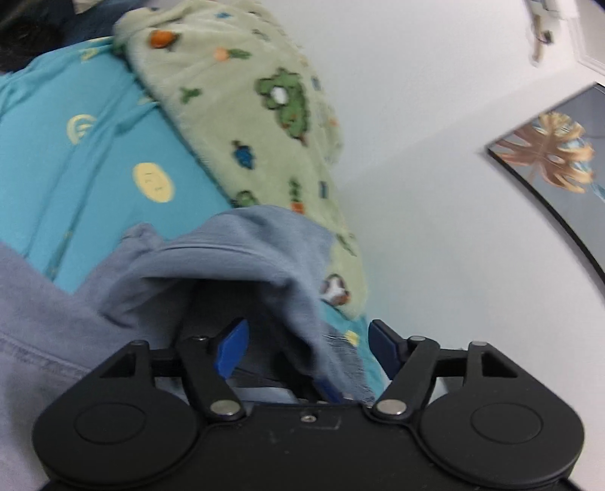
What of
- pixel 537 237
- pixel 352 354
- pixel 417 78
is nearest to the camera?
pixel 352 354

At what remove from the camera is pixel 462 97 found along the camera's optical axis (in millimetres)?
1027

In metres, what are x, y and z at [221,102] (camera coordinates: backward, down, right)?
(-0.438, -0.284, -0.158)

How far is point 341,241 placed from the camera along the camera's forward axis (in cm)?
74.2

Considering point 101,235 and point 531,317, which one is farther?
point 531,317

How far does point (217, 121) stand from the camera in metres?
0.44

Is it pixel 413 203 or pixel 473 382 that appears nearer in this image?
pixel 473 382

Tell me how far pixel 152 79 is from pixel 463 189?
1.03 metres

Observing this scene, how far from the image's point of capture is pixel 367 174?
129.4cm

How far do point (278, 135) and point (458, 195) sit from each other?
73.5 centimetres

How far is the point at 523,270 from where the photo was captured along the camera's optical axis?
25.79 inches

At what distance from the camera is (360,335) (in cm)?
67.7

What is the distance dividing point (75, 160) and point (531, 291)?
98.7cm

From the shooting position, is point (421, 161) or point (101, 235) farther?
point (421, 161)

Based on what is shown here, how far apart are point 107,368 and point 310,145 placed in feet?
2.14

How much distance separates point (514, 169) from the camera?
792 mm

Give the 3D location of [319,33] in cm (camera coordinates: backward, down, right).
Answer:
(-80.2, -84.1, 4.1)

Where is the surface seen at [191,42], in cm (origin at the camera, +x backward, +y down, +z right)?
(-37.6, -40.7, -22.0)

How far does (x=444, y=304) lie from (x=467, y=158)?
2.090ft

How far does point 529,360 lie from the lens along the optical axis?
1.733ft

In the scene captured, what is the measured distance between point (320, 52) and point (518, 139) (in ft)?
2.81

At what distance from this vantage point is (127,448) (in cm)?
3.9

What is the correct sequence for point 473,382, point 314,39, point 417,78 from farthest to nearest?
point 417,78 > point 314,39 > point 473,382
